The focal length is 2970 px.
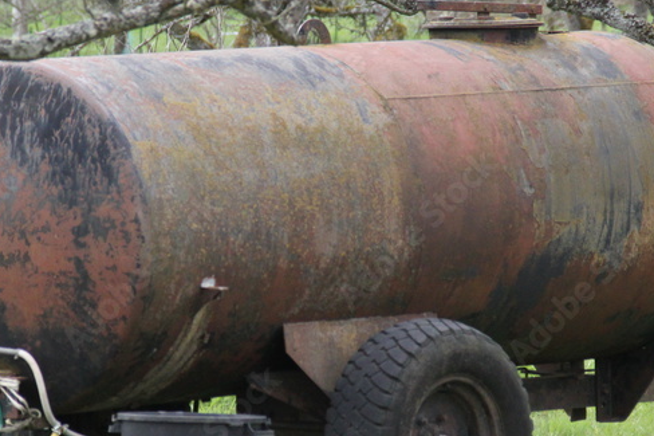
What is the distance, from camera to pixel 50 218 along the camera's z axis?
1190cm

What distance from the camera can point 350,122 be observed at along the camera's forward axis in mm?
13061

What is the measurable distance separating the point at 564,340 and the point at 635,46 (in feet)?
5.82

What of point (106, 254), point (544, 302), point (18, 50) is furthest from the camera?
point (544, 302)

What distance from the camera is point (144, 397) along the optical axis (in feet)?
41.8

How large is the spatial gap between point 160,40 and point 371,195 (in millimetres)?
34267

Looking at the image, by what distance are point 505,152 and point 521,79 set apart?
0.75 meters

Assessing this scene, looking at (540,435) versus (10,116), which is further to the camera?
(540,435)

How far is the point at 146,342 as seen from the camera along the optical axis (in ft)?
39.2

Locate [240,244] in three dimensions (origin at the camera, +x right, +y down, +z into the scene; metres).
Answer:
(-0.35, 0.11, 12.11)

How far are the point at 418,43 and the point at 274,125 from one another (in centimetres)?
212

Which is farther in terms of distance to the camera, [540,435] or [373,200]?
[540,435]

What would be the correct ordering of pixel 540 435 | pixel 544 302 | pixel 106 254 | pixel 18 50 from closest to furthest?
pixel 18 50 → pixel 106 254 → pixel 544 302 → pixel 540 435

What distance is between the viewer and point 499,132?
13.8 meters

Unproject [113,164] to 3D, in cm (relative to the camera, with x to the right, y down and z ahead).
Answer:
(-84, -21, 1168)

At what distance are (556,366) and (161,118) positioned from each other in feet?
14.6

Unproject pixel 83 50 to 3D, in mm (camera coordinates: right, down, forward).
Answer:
(-4322, -2977, 52704)

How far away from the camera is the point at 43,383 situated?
39.7ft

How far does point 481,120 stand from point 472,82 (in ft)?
1.16

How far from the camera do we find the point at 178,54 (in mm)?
13505

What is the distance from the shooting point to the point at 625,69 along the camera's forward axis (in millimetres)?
15097

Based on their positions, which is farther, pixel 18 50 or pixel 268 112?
pixel 268 112

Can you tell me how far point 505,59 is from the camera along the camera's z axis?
1460 cm
